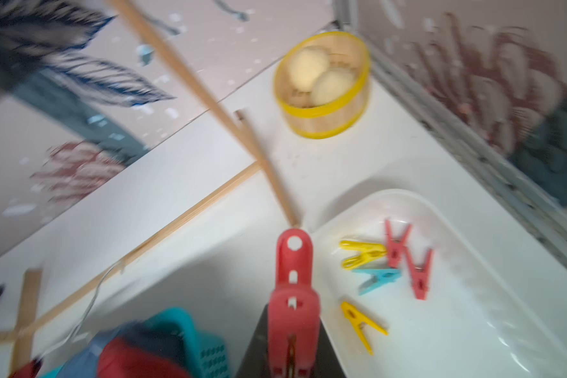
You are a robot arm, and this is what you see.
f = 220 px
With pixel columns counted from the left edge, is the centre column minus the red clothespin near <396, 245>'s column positive or negative?
[1] positive [2] negative
2
If the gripper visits the red clothespin near <396, 245> and then comes home, is the outward part of the trip rightward as seen from the wrist camera?
[1] no [2] yes
2
